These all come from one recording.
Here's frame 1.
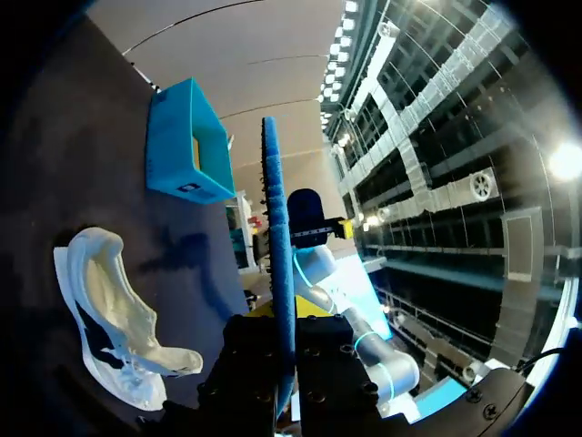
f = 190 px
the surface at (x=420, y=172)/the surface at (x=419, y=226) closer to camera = surface at (x=420, y=172)
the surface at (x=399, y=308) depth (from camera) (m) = 5.80
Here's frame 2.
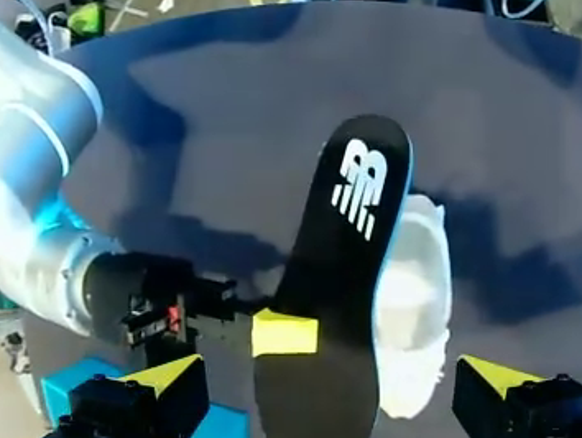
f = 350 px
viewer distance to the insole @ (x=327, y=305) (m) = 0.19
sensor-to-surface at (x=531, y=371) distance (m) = 0.37
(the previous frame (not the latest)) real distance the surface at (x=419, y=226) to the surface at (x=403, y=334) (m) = 4.07
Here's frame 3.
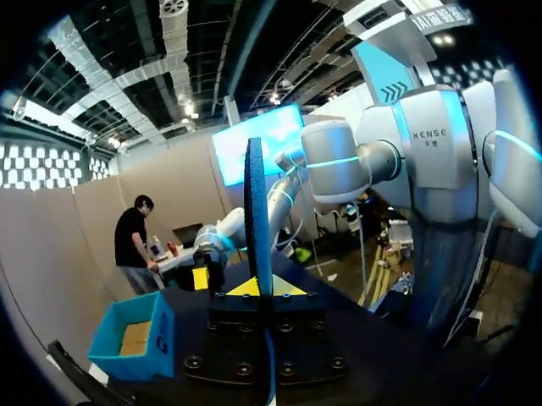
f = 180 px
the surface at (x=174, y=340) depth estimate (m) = 0.46
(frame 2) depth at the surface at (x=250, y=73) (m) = 0.48
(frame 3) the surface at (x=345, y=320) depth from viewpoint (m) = 0.43
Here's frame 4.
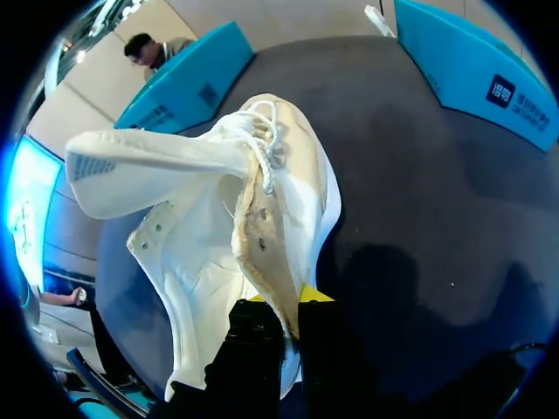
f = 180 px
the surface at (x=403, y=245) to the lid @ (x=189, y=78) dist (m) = 0.41
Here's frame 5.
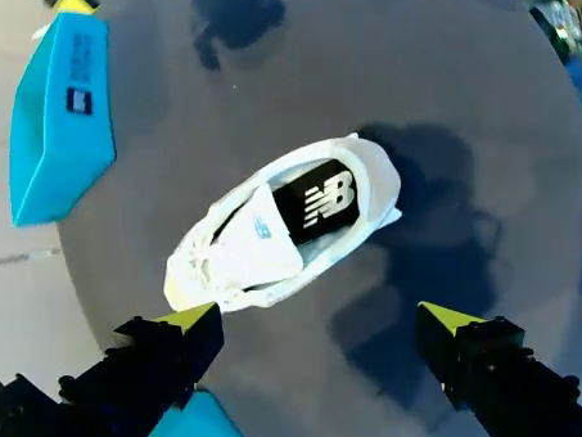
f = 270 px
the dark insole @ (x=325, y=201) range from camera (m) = 0.24
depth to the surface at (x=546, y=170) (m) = 0.19
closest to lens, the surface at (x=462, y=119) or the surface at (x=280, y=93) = surface at (x=462, y=119)
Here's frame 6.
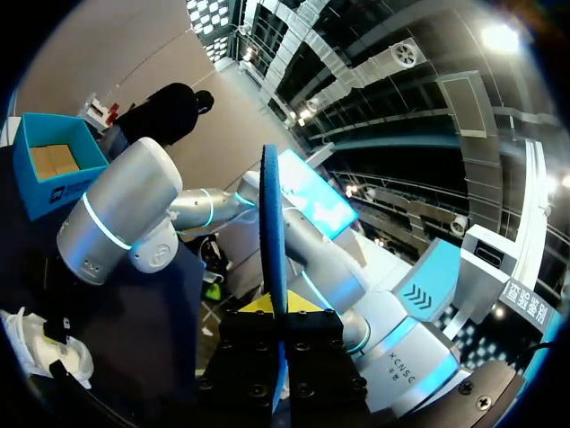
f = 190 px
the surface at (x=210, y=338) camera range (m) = 1.44
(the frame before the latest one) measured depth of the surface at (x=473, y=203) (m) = 0.23
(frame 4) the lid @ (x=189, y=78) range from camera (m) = 0.22
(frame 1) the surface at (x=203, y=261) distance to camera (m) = 0.60
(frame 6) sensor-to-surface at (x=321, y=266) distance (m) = 0.32
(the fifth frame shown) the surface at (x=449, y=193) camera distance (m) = 0.24
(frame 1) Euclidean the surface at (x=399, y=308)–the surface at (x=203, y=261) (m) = 7.45
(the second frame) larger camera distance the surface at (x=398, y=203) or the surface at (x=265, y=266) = surface at (x=265, y=266)
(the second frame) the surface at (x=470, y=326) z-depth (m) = 0.40
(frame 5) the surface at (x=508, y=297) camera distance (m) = 0.22
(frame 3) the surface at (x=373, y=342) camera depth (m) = 0.32
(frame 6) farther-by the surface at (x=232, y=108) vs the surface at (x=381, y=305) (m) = 1.64
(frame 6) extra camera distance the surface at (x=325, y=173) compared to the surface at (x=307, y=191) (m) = 5.59
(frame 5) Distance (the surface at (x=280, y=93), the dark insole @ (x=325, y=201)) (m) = 0.14
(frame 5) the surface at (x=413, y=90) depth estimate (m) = 0.24
